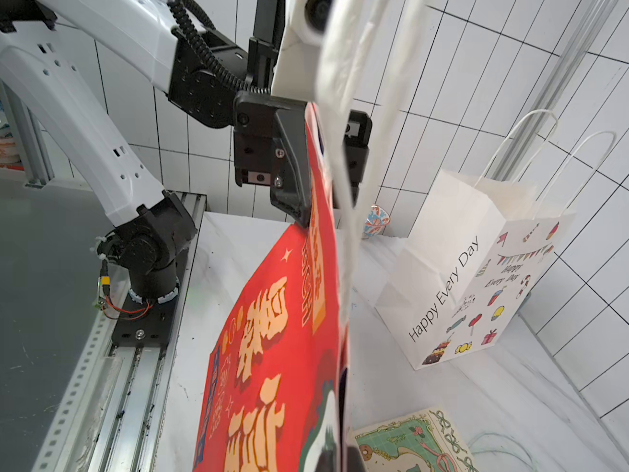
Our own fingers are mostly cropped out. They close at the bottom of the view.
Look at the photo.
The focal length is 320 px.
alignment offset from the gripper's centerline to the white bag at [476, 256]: 18.0cm right, then 7.1cm down.
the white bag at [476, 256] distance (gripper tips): 38.4cm.
